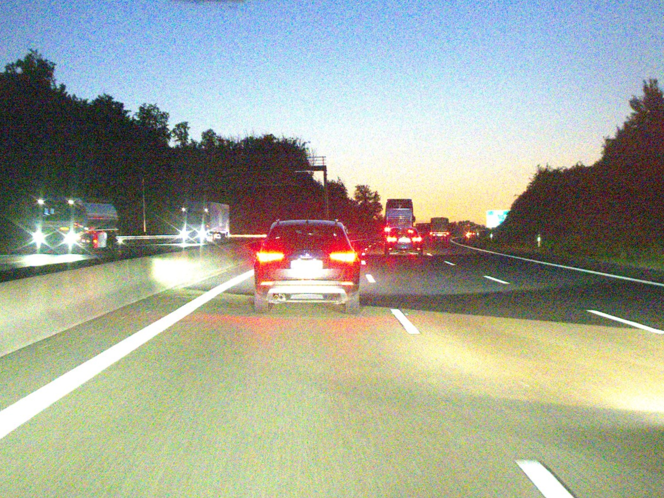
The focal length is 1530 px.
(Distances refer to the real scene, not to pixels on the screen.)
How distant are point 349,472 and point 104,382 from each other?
18.2ft

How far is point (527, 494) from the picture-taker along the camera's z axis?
885 cm

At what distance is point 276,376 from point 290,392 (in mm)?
1406

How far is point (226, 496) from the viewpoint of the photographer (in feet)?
28.4

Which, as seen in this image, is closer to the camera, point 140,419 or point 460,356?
point 140,419

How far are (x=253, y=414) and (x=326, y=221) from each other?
12.2 meters

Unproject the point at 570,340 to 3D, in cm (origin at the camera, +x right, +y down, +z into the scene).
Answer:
(320, 122, 2059)

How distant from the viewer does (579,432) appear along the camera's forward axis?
11539 millimetres

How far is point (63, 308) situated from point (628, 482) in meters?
12.9

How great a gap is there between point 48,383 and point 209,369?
2165 millimetres

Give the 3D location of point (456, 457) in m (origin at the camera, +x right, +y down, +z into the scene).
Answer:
(0.83, 1.37, 10.22)

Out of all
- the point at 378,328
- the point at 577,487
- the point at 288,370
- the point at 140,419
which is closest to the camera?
the point at 577,487

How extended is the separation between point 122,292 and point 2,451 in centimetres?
1644

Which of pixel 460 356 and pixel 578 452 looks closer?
pixel 578 452

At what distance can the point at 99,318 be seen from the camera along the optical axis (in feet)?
75.2

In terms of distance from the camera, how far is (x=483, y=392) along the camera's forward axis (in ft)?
46.4

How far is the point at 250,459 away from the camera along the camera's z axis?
32.8 feet

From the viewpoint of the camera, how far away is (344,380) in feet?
49.6

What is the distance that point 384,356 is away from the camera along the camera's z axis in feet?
58.5

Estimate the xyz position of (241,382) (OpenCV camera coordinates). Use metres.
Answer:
(-0.88, 1.28, 14.74)

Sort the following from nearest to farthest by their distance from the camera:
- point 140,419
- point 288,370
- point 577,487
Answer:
point 577,487
point 140,419
point 288,370

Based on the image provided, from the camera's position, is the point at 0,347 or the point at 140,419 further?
the point at 0,347

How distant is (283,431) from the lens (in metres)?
11.3
